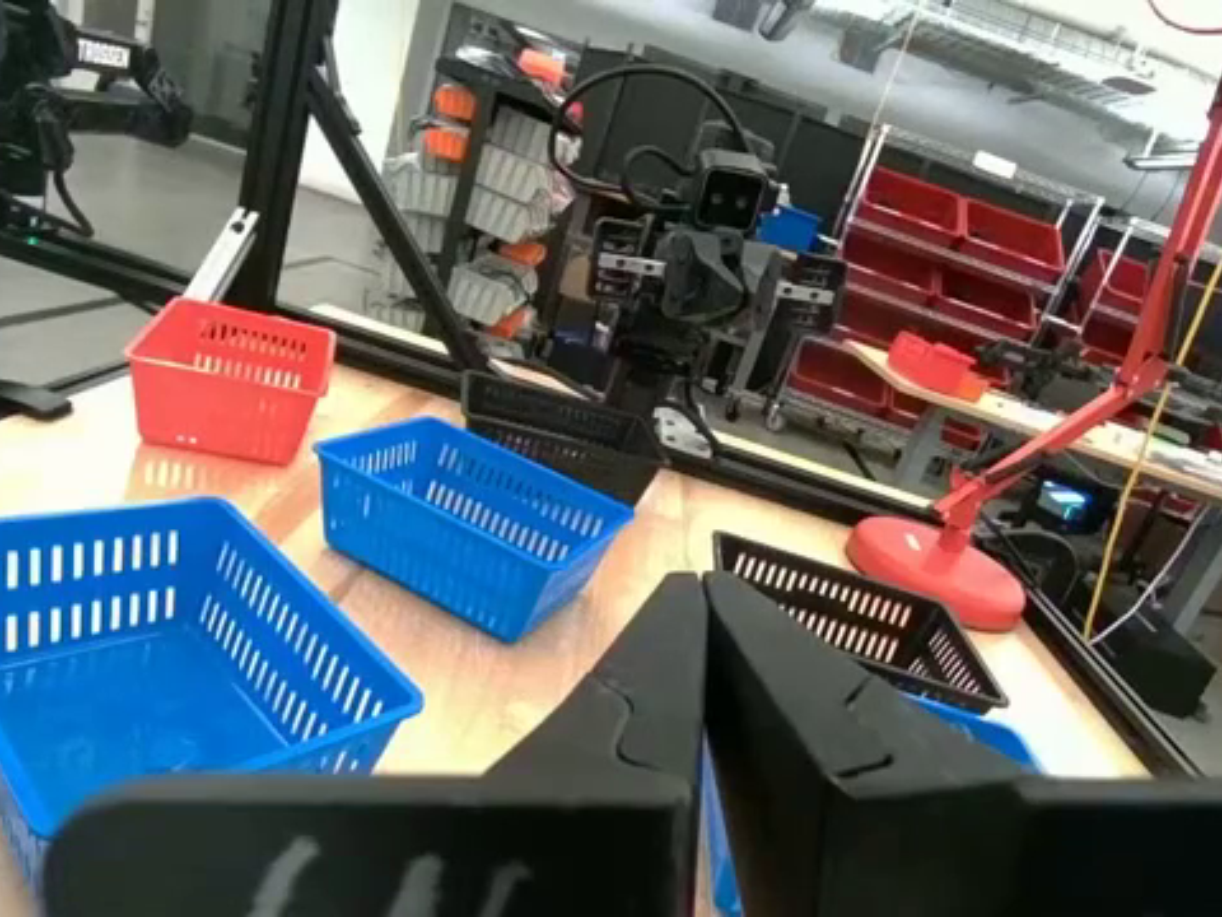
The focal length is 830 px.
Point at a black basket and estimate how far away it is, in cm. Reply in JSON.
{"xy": [566, 441], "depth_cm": 57.4}
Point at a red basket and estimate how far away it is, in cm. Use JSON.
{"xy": [232, 396], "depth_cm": 48.6}
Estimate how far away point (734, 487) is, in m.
0.76
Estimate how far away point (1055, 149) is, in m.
4.03
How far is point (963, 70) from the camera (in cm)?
396.3
